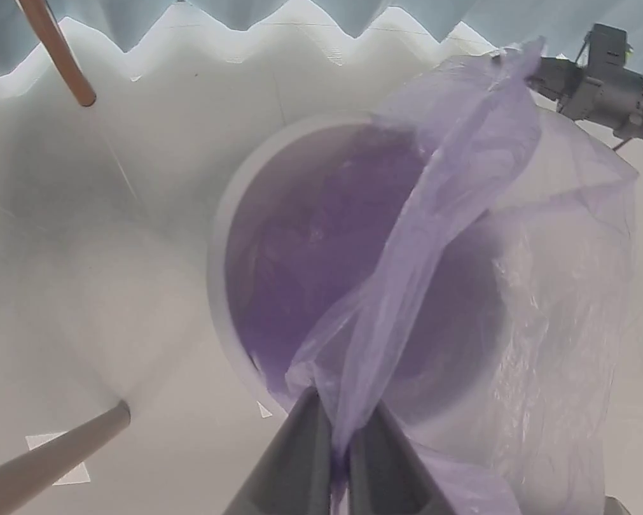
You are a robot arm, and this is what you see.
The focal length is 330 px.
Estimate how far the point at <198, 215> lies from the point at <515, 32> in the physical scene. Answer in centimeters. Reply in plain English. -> Straight-line distance, the point at <515, 32> to the point at <198, 215>: 82.8 centimetres.
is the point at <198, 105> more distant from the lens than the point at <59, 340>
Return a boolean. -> true
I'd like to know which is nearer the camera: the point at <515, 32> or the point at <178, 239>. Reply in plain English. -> When the point at <515, 32> and the point at <178, 239> are compared by distance to the camera, the closer is the point at <178, 239>.
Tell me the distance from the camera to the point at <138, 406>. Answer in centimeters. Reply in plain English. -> The z-distance from the camera to the point at <138, 406> is 37.3 centimetres.
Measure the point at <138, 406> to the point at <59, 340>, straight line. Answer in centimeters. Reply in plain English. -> The segment joining the point at <138, 406> and the point at <59, 340> has a length of 13.0 centimetres.
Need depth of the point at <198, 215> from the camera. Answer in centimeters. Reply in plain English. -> Along the camera's viewing axis, the point at <198, 215> is 43.0 centimetres out.
